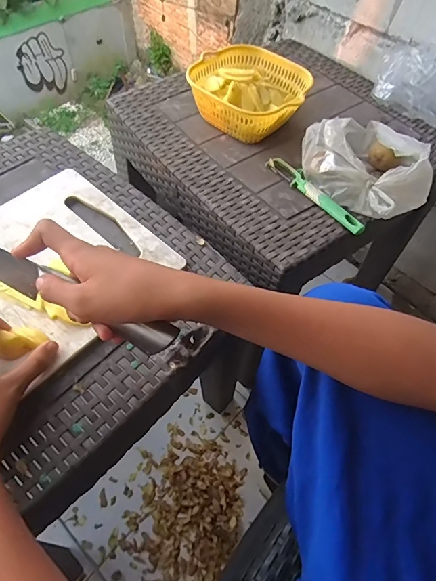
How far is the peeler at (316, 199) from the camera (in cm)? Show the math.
Edges: (271, 158), (361, 232)
Physical span ~ 16.7 cm
Apparent span = sqrt((361 - 271)**2 + (232 - 158)**2) = 117 px
Focal length ~ 390 px
Distance = focal length * physical span / apparent span = 390 * 16.7 / 117 = 55.7 cm
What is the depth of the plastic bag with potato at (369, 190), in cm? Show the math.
Edges: (302, 168), (433, 168)
Physical span ~ 18.3 cm
Apparent span = 433 - 302 = 131 px
Distance = focal length * physical span / apparent span = 390 * 18.3 / 131 = 54.5 cm
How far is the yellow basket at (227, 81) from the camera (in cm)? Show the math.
Edges: (194, 61), (293, 115)
Physical span ~ 18.0 cm
Apparent span = sqrt((293 - 194)**2 + (115 - 61)**2) = 113 px
Distance = focal length * physical span / apparent span = 390 * 18.0 / 113 = 62.1 cm
